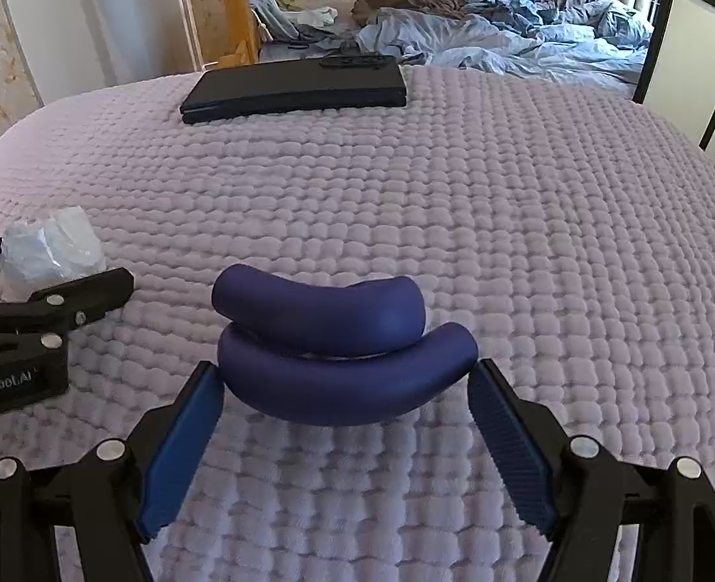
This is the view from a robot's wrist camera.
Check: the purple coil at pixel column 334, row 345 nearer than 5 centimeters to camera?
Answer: No
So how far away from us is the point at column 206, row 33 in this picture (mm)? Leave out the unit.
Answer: 1994
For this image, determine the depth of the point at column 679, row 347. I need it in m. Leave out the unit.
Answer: 0.153
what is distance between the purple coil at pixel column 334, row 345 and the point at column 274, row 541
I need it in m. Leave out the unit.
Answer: 0.076
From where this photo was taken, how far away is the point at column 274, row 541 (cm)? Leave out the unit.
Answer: 12.0
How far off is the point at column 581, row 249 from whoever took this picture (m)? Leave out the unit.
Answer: 0.193
